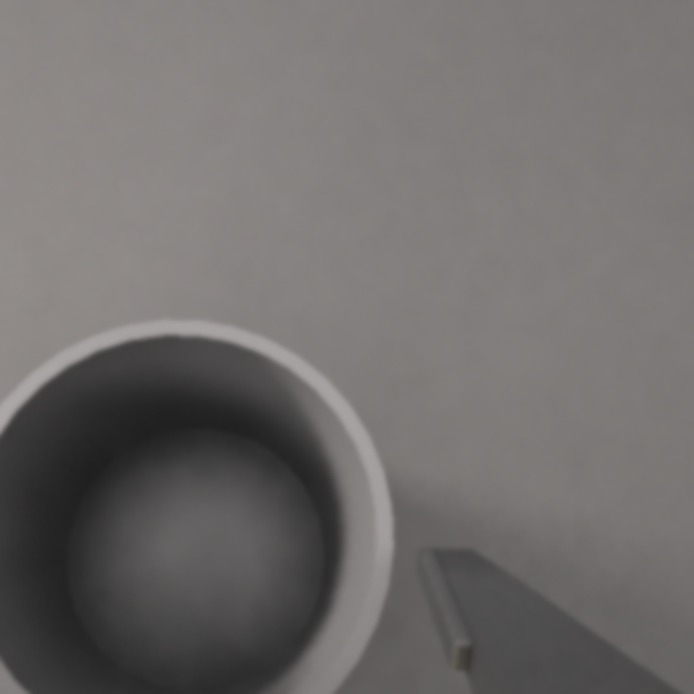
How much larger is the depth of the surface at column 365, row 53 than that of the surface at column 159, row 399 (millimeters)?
92 millimeters
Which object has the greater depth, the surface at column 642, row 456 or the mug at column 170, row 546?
The surface at column 642, row 456
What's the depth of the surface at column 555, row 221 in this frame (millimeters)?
251 millimeters
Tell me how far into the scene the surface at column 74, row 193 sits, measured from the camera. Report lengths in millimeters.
229 millimeters
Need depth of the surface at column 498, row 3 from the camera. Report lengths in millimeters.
279 millimeters
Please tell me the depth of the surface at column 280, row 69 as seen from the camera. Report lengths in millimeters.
256 millimeters
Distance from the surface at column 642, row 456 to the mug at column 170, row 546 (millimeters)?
144 millimeters
